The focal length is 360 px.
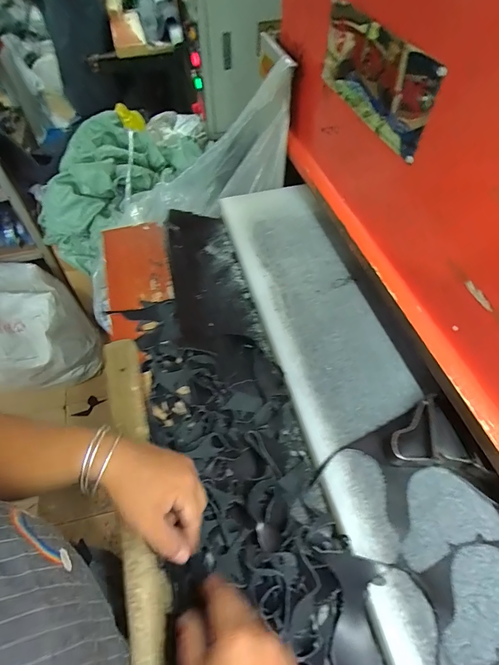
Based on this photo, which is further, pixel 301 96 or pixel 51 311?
pixel 51 311

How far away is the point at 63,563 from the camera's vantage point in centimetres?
25.4

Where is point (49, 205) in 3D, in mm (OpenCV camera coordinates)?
(-604, -384, 1100)

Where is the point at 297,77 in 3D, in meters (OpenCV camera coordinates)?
(0.084, -0.452, 0.644)

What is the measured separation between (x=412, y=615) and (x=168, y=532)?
0.257m

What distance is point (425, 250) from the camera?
18.54 inches

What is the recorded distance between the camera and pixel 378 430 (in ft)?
1.540

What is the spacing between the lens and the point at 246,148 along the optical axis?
79.1 cm

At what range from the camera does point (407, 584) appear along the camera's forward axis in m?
0.375

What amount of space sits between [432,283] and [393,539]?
30.8 cm

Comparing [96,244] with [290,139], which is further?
[96,244]

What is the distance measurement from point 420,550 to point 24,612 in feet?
1.222

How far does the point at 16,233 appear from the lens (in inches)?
55.39

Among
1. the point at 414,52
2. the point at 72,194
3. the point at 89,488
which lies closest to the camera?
the point at 89,488

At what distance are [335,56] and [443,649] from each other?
0.776 metres

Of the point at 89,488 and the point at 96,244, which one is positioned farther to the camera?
the point at 96,244

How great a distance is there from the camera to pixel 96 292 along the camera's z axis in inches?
36.34

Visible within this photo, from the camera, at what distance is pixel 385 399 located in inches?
19.47

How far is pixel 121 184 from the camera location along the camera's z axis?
43.63 inches

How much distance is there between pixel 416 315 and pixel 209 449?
32.9 centimetres

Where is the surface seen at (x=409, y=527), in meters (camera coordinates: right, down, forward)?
(0.178, 0.217, 0.405)

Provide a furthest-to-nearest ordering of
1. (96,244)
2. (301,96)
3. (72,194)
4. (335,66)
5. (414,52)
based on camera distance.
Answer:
(96,244) > (72,194) > (301,96) > (335,66) > (414,52)

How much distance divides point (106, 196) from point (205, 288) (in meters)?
0.697
